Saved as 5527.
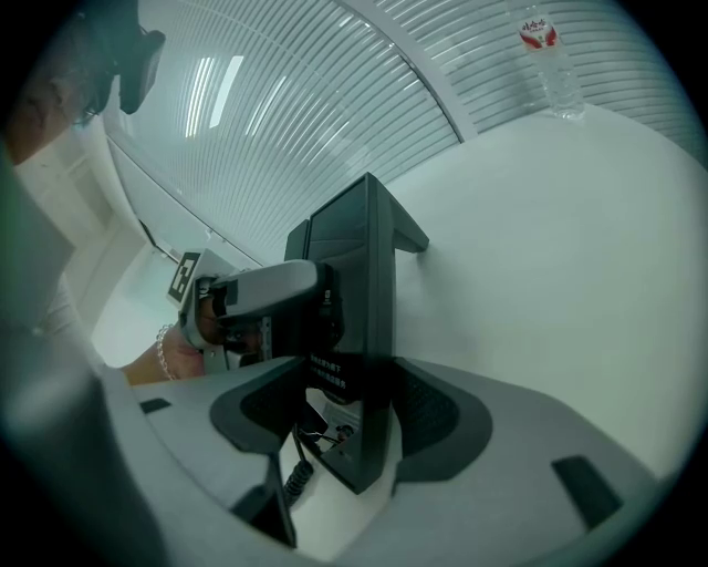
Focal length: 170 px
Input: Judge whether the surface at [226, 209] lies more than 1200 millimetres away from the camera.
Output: no
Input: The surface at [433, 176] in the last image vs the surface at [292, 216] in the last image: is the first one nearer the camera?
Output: yes
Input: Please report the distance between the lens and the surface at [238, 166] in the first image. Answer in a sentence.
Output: The camera sees the surface at [238, 166] in the first image at a depth of 449 millimetres.
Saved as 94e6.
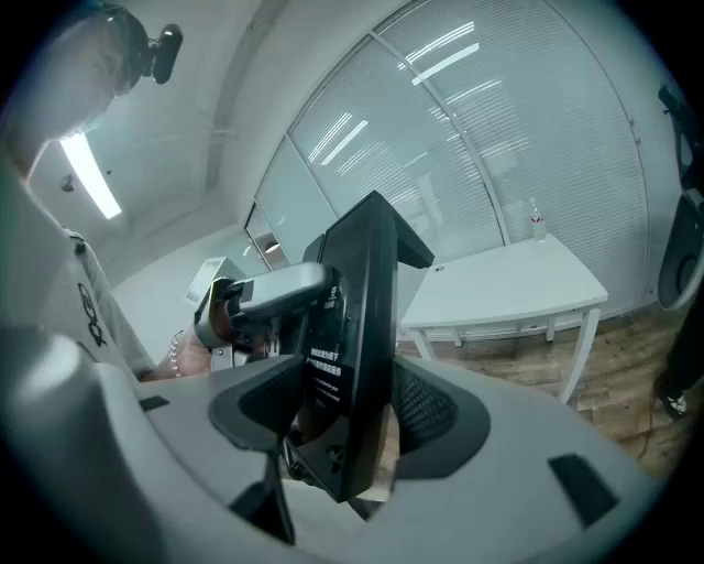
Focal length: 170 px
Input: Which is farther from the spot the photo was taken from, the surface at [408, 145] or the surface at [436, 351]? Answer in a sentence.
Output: Looking at the surface at [408, 145] and the surface at [436, 351], the one further back is the surface at [436, 351].
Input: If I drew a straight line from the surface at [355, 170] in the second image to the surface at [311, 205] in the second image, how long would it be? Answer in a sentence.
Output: The Euclidean distance from the surface at [355, 170] in the second image to the surface at [311, 205] in the second image measures 587 millimetres.
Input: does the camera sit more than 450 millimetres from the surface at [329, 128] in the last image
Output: yes
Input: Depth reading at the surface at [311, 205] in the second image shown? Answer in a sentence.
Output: In camera coordinates, the surface at [311, 205] in the second image shown has a depth of 1512 millimetres.
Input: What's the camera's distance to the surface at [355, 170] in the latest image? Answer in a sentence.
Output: In camera coordinates, the surface at [355, 170] in the latest image has a depth of 1114 millimetres.
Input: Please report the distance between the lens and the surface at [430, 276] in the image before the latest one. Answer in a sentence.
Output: Looking through the camera, the surface at [430, 276] in the image before the latest one is about 167 millimetres away.
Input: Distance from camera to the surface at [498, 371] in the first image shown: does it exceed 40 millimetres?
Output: yes
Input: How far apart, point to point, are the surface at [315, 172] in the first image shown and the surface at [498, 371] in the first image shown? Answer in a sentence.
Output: The distance of the surface at [315, 172] in the first image shown from the surface at [498, 371] in the first image shown is about 558 millimetres.
